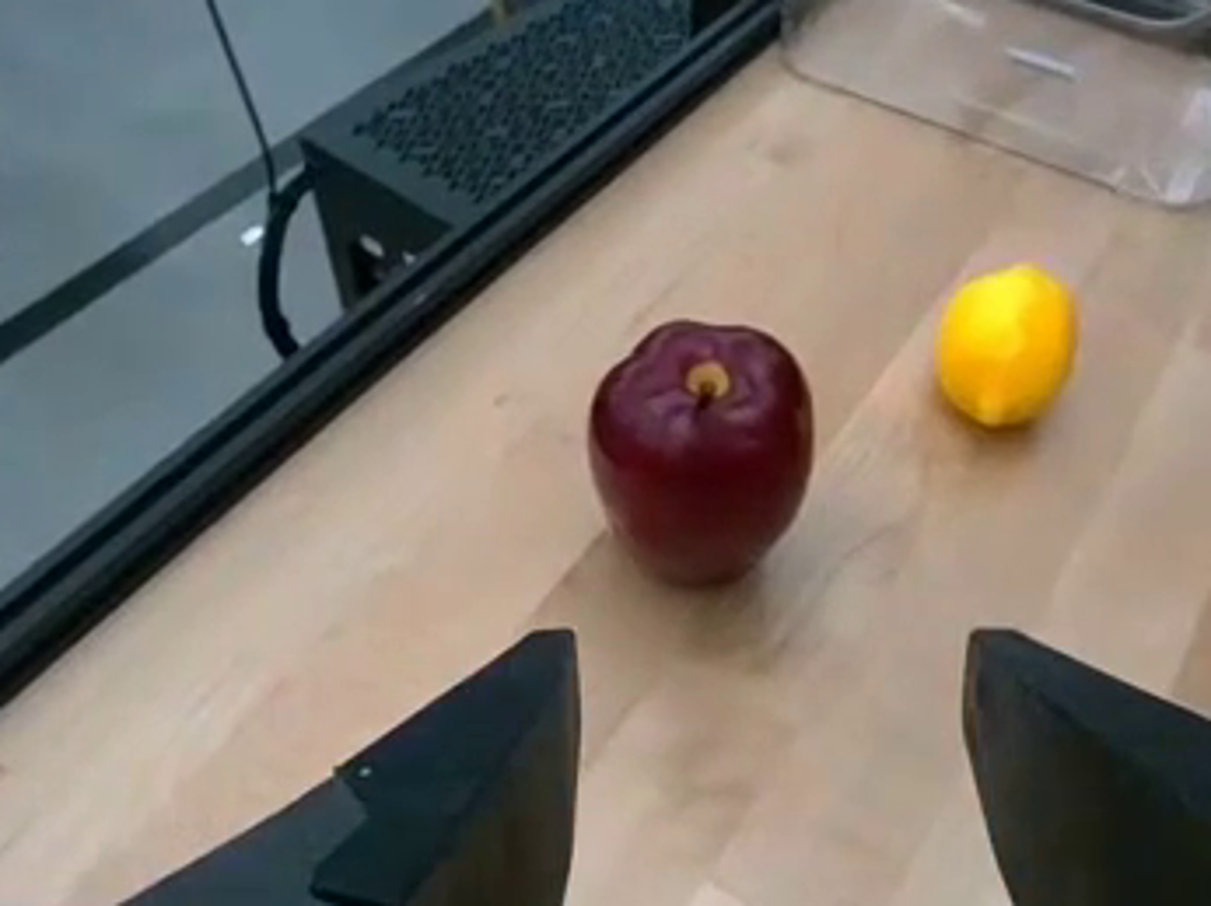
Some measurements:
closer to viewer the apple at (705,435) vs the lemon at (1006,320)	apple
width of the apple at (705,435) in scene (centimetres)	6.6
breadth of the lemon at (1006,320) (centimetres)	4.7
